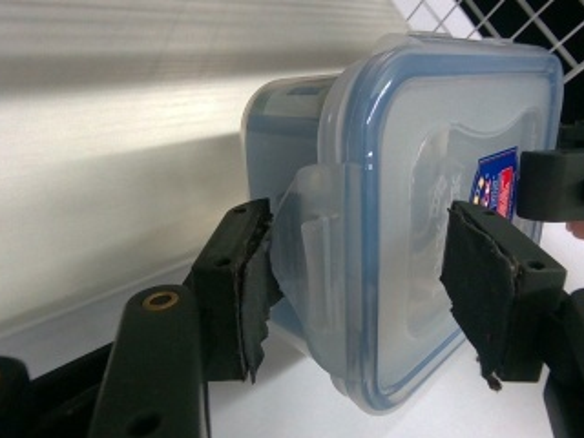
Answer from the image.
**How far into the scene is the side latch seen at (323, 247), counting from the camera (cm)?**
8.6 centimeters

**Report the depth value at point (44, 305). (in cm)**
12.6 centimeters

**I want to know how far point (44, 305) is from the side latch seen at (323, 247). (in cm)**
9.3 centimeters

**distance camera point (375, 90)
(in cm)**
7.9 centimeters

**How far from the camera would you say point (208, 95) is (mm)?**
192 millimeters

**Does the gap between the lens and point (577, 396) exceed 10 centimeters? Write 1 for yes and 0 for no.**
0

